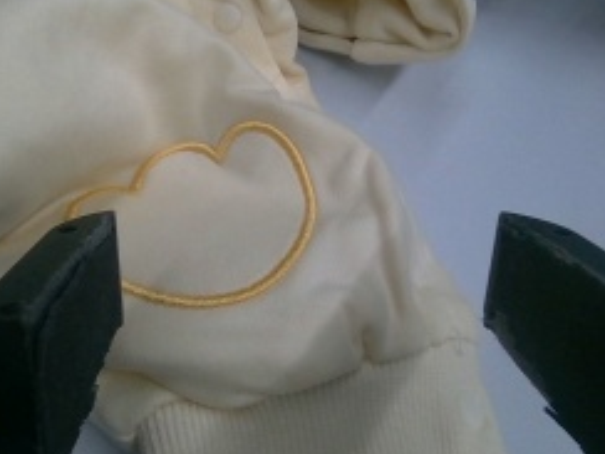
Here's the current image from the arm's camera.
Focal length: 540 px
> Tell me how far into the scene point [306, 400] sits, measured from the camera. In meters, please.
~0.100 m
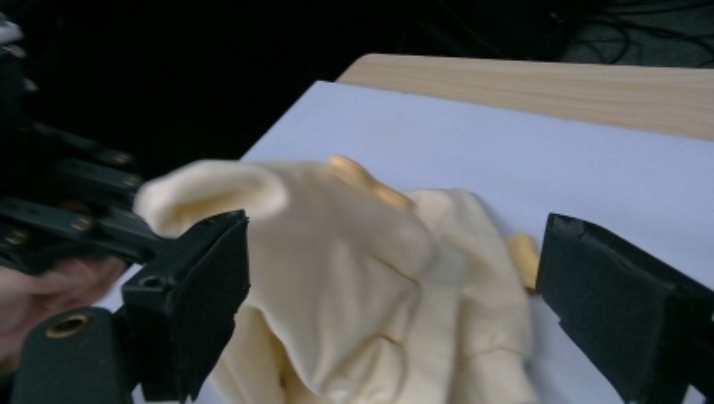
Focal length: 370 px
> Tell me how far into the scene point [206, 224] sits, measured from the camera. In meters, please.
~0.084 m
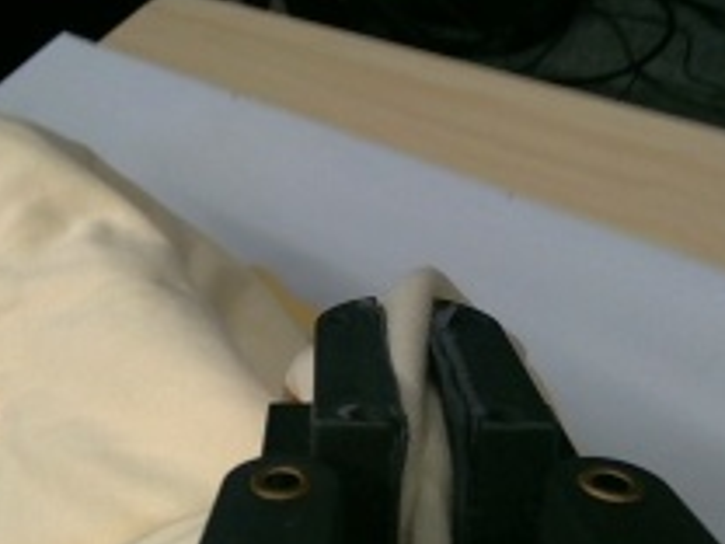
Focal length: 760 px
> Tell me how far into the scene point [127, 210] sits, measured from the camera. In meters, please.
~0.203 m
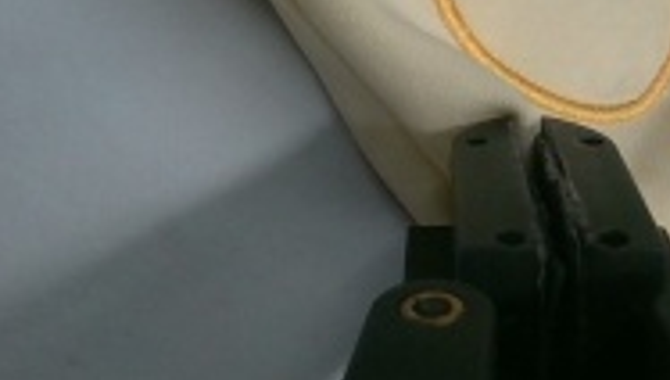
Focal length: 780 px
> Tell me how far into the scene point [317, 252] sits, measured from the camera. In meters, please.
~0.113 m
